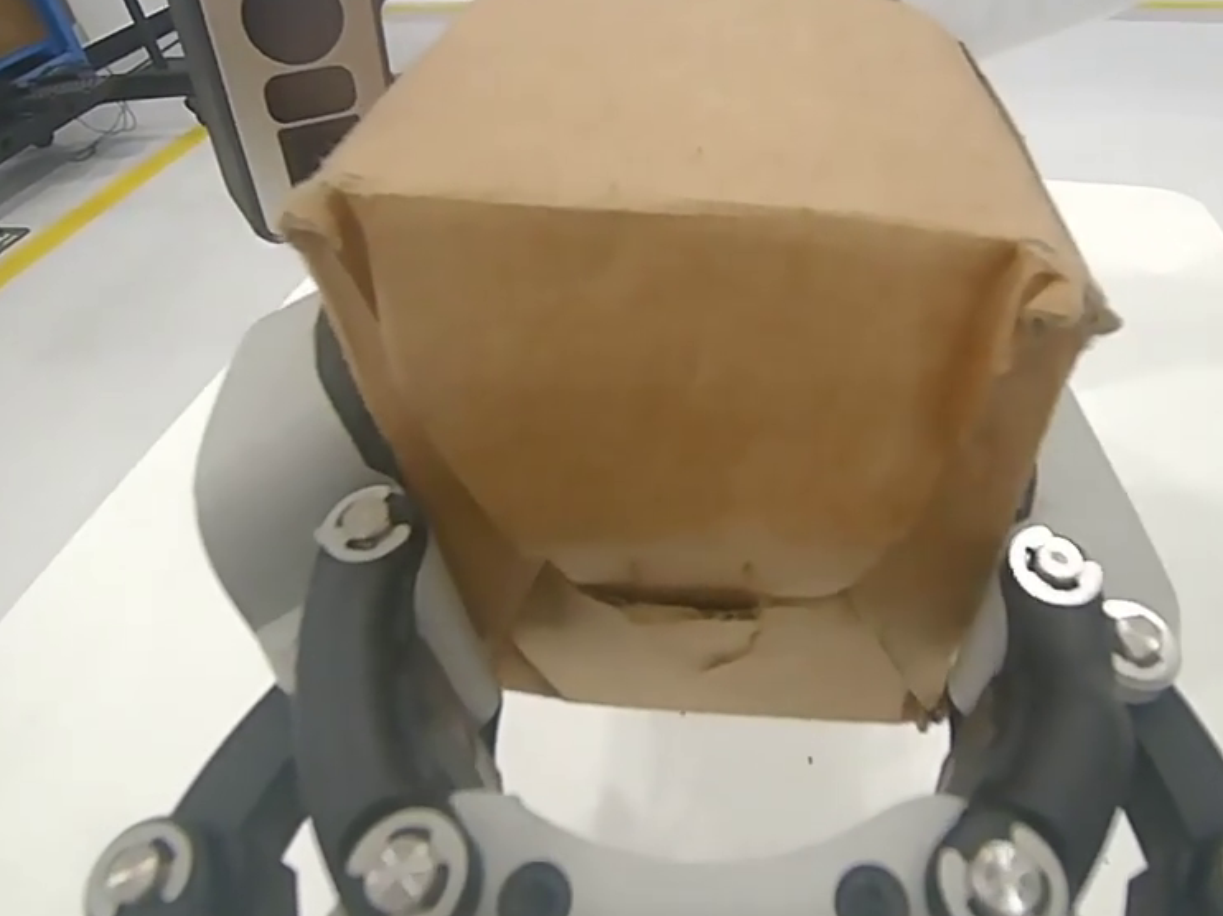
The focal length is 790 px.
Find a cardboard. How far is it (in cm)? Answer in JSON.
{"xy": [711, 300], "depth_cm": 7.5}
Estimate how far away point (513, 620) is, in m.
0.104
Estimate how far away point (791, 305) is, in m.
0.075
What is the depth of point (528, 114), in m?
0.081
